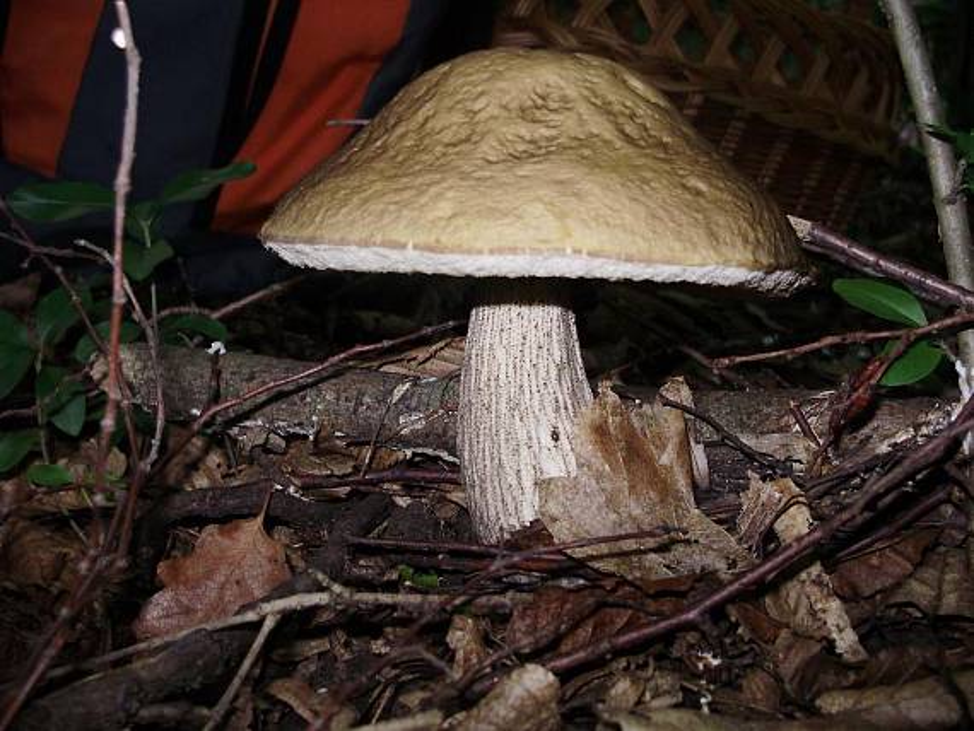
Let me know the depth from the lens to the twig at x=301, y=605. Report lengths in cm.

About 29.3 centimeters

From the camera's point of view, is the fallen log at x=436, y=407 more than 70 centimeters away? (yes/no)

No

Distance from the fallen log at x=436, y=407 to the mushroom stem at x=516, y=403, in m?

About 0.046 meters

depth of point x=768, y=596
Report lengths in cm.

About 31.3 centimeters

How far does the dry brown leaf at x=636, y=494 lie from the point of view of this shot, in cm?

About 32.7 centimeters

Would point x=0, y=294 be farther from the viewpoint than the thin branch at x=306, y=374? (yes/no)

Yes

